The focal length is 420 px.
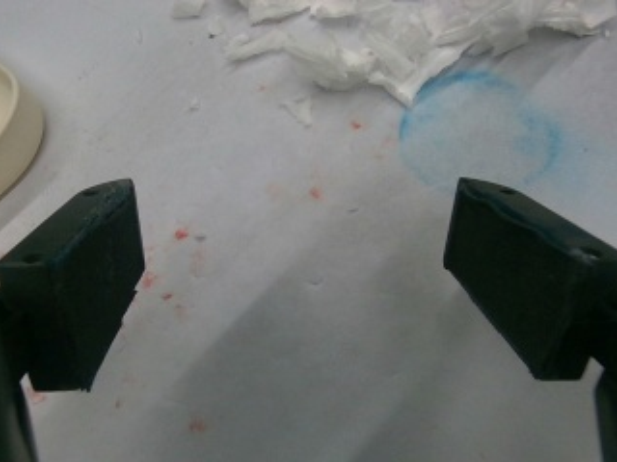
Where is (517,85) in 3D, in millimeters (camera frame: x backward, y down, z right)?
(-138, -46, 66)

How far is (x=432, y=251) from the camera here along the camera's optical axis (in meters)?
0.117

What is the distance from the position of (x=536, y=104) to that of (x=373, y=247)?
69mm

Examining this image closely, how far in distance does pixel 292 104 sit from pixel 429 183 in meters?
0.057

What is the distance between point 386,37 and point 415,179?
53 mm

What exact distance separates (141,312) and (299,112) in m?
0.085

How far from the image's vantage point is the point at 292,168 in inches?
5.39

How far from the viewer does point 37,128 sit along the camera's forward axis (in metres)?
0.158

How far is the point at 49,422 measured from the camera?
0.361ft

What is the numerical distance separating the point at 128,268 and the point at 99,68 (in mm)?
132

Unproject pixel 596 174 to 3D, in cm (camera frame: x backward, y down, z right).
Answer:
(-12.0, -1.6, 7.8)

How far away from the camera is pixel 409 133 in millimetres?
136

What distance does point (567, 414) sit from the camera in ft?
0.313

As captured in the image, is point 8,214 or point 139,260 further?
point 8,214

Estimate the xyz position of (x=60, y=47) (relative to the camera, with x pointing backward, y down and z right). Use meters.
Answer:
(-0.194, -0.091, -0.122)

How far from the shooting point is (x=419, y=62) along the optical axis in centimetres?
14.1

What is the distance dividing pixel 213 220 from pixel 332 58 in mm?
65

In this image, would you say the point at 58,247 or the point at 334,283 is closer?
the point at 58,247

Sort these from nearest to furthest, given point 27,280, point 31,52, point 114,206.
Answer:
1. point 27,280
2. point 114,206
3. point 31,52

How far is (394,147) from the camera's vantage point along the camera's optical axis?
0.134m

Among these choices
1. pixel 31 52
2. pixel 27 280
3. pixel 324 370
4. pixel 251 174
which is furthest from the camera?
pixel 31 52

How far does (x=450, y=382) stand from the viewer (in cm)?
10.1
